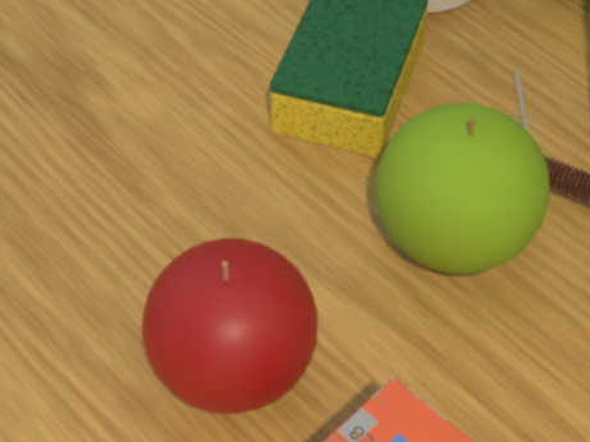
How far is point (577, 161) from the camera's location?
62.3cm

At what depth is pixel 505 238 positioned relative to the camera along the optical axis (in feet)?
1.747

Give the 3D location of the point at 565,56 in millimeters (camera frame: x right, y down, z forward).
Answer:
(157, -95, 674)

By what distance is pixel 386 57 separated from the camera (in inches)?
24.41

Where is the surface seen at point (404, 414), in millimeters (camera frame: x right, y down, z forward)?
(42, 74, 445)

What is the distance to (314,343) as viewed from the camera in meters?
0.509

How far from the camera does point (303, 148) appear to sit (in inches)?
24.84

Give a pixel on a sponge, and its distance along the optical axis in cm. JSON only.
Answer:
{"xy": [348, 64], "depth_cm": 61.7}

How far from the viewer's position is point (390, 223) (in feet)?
1.802

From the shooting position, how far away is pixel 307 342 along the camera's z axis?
0.500 metres

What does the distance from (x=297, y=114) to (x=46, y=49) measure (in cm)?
16.6

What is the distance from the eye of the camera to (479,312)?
564 millimetres
